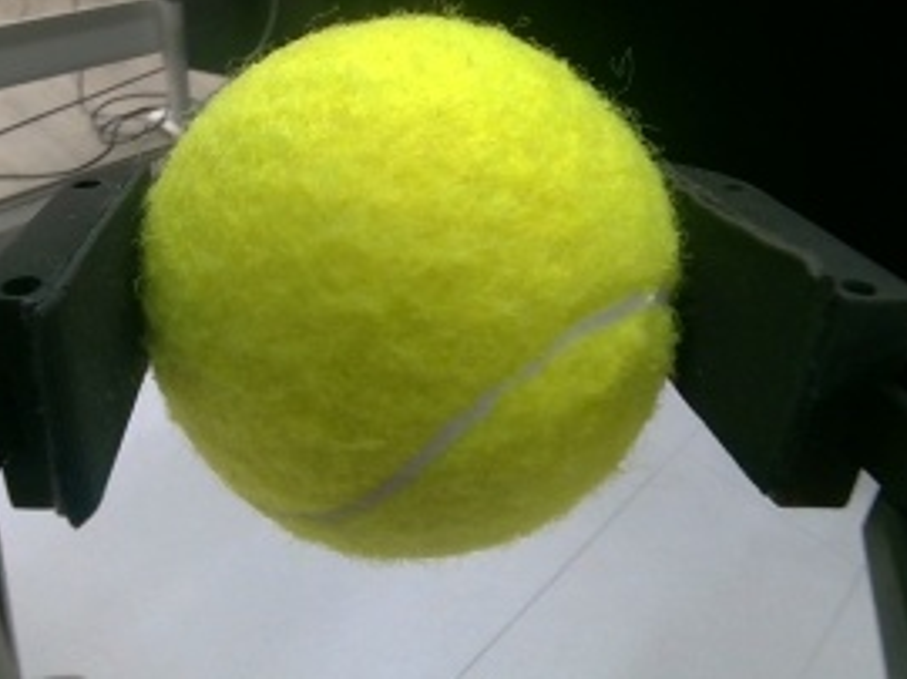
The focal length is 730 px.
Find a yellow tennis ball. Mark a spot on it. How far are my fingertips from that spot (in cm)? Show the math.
Where the fingertips would meet: pixel (384, 243), depth ≈ 10.8 cm
Yellow tennis ball: pixel (414, 240), depth ≈ 7.7 cm
Forward = object depth − fingertip depth = 7.7 − 10.8 = -3.1 cm
Right of the fingertips ≈ 0.2 cm
Down from the fingertips ≈ 0.1 cm
Straight-line distance = √(forward² + right² + down²) = √((-3.1)² + 0.2² + 0.1²) = 3.1 cm
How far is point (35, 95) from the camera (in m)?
2.407
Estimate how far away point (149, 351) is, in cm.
10.3
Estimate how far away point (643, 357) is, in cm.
8.7
